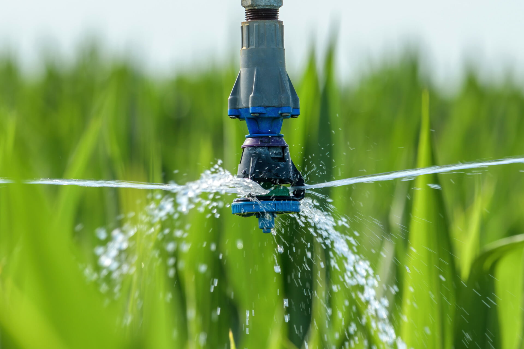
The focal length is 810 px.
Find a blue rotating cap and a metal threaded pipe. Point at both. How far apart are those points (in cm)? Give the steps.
Blue rotating cap: at (265, 209), depth ~ 65.0 cm
Metal threaded pipe: at (262, 14), depth ~ 65.3 cm
Gap in the image plane ~ 15.7 cm
Depth gap = 65.3 - 65.0 = 0.3 cm
Total distance = sqrt(gap in the image plane**2 + depth gap**2) = sqrt(15.7**2 + 0.3**2) = 15.7 cm
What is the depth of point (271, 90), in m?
0.66
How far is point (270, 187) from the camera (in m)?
0.67
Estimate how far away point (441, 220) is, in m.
0.82
